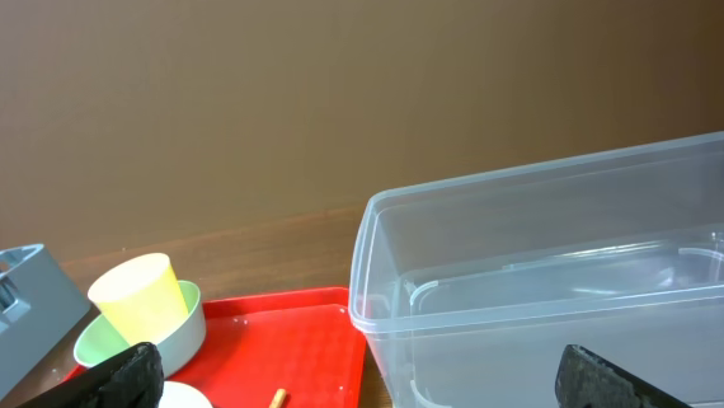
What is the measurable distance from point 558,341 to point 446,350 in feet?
0.200

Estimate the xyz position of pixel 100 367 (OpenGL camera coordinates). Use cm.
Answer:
(-4.9, -3.1, -7.6)

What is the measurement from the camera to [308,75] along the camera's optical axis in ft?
1.797

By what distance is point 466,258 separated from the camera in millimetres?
413

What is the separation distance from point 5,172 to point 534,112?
79.8cm

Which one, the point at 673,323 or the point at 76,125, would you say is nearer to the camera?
the point at 673,323

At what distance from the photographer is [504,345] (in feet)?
0.754

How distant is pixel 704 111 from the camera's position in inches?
20.98

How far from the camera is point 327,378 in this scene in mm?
334

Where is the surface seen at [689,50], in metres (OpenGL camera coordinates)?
(0.397, 0.187, -0.502)

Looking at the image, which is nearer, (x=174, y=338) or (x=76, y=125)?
(x=174, y=338)

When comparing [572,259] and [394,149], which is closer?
[572,259]

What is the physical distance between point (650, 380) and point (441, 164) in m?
0.390

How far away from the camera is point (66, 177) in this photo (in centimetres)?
63.9

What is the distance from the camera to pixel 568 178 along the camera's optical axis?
36.3cm

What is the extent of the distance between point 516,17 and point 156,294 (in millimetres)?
501

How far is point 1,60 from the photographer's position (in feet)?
1.843
